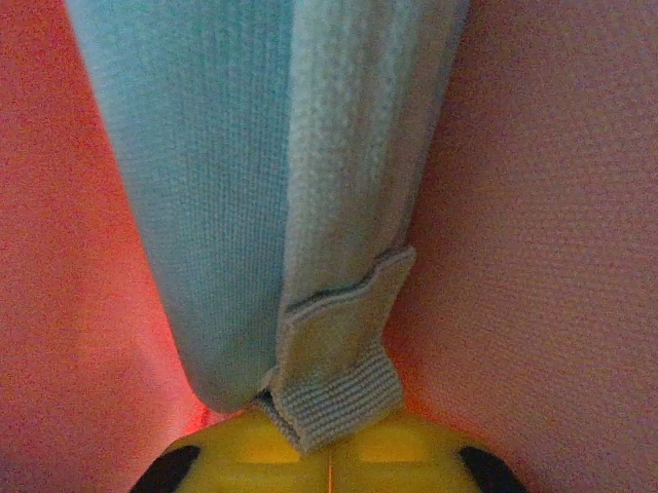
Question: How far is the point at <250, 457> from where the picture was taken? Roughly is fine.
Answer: 0.06 m

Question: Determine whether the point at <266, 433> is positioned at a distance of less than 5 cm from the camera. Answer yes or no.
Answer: no

